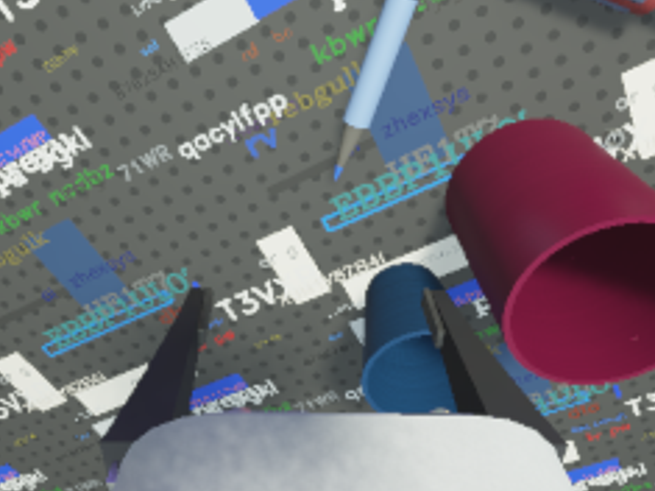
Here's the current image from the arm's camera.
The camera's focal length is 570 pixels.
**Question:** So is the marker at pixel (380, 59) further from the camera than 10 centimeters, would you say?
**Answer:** Yes

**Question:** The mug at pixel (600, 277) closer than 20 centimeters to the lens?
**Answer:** No

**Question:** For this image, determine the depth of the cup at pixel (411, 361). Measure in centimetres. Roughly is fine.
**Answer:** 36 centimeters

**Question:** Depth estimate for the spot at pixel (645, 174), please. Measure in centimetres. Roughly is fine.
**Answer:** 34 centimeters

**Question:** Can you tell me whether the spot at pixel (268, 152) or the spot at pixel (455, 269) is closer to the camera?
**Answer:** The spot at pixel (268, 152)

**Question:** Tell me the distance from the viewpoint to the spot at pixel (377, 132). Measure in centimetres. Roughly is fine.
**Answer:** 32 centimeters

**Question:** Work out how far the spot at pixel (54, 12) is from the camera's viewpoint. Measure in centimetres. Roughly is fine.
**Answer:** 27 centimeters

